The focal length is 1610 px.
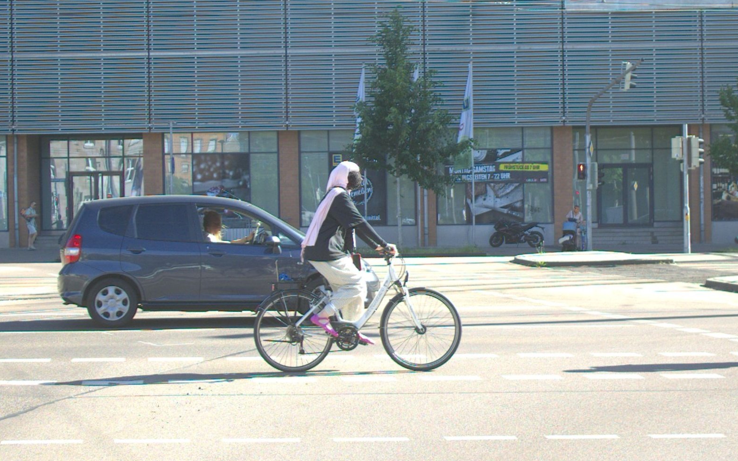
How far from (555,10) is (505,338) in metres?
46.4

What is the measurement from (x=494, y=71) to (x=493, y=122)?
1961 mm

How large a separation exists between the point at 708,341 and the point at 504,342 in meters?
2.22

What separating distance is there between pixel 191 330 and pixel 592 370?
218 inches

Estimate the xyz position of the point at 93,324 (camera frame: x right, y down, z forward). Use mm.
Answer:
(-3147, 1071, 18401)

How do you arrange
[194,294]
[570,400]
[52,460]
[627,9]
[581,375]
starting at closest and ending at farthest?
[52,460] < [570,400] < [581,375] < [194,294] < [627,9]

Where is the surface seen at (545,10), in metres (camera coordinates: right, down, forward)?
(6.83, -8.45, 62.24)

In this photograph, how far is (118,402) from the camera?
470 inches

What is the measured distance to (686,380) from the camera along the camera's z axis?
13.5 meters

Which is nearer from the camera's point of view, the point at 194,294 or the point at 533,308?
the point at 194,294

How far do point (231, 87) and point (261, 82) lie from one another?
117cm

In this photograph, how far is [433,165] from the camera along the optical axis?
54.8m

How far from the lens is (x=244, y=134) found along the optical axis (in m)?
63.4

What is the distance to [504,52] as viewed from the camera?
62.3 m

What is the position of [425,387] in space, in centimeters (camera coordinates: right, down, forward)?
(46, 125, 1292)

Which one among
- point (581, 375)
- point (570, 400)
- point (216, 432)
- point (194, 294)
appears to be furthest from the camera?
point (194, 294)

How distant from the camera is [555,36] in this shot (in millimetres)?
62360

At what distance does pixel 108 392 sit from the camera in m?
12.6

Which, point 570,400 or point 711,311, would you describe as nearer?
point 570,400

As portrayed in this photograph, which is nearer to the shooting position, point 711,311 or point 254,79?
point 711,311

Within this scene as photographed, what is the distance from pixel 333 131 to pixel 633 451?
53.6 m

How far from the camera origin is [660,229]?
63.8 m

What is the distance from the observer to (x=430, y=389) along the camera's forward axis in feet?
42.3
